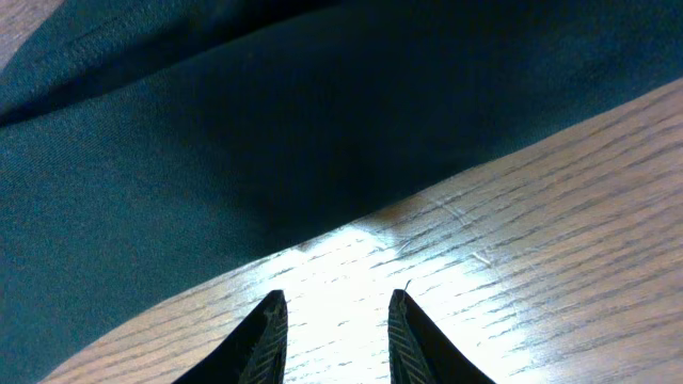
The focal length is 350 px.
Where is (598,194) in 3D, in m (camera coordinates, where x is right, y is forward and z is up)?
(0.074, 0.098, -0.001)

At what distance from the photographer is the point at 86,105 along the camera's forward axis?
0.101m

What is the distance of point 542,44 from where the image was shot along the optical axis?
8.6cm

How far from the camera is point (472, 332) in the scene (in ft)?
0.383

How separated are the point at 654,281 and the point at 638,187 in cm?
3.2

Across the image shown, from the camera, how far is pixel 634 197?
3.82 inches

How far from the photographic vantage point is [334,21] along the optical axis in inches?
3.52

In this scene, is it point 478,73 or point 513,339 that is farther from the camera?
point 513,339

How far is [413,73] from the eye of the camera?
0.092 meters

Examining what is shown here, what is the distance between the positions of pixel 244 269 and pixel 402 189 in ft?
0.196

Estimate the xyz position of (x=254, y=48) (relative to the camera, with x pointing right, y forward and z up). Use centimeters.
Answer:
(-2.2, 9.3, 3.8)

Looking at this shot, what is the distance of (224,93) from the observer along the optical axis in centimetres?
9.7

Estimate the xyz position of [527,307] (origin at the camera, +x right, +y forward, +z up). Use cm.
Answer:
(6.1, 11.2, -3.8)

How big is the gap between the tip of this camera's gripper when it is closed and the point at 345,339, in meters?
0.034

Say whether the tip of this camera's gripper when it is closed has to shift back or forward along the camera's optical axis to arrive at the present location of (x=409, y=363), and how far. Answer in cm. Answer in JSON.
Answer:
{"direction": "back", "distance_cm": 2.3}

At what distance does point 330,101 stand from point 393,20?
26mm

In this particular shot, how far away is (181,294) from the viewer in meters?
0.124

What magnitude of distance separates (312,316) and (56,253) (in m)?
0.090

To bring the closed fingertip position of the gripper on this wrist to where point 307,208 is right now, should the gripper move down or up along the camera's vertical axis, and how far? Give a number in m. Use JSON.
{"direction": "up", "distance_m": 0.029}

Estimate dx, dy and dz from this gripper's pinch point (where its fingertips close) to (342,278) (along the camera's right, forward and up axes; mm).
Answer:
(1, 20, 5)

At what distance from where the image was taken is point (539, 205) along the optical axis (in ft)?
0.330

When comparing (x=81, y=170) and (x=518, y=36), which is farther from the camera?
(x=81, y=170)

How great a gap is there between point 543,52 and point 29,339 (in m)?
0.200

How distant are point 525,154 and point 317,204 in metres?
0.062

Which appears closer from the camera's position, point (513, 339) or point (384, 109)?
point (384, 109)
